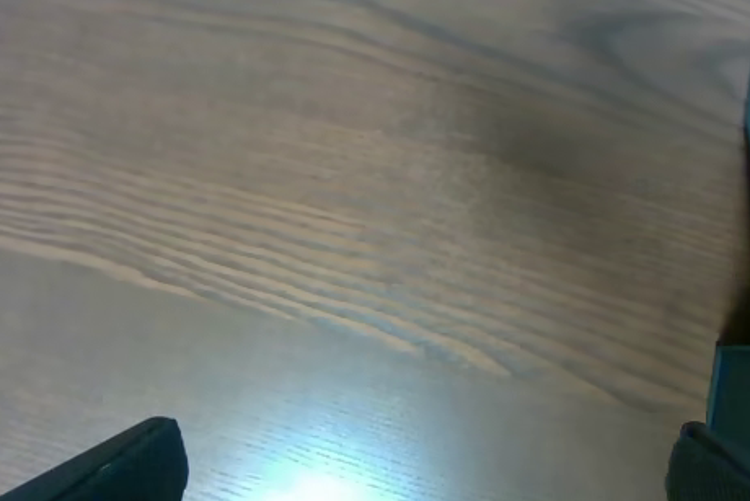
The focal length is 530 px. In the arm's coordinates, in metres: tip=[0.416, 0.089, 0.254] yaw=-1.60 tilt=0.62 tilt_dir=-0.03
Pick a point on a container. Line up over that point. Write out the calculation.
Container: pixel (745, 394)
Going straight down, the gripper lands at: (419, 375)
Gap right in the picture ≈ 0.197 m
Gap up in the picture ≈ -0.008 m
Picture right, in the arm's axes = (cos(yaw), sin(yaw)) = (cos(-1.60), sin(-1.60)) = (-0.029, -1.000)
Picture up, in the arm's axes = (-sin(yaw), cos(yaw)) = (1.000, -0.029)
Move = gap right × picture right + gap up × picture up = 0.197 × (-0.029, -1.000) + (-0.008) × (1.000, -0.029) = (-0.014, -0.197) m
Target = tip + move = (0.416, 0.089) + (-0.014, -0.197) = (0.402, -0.108) m
Length of the move = √((-0.014)² + (-0.197)²) = 0.197 m
Already lined up (within 0.02 m)? 0.197 ≥ 0.02, so no
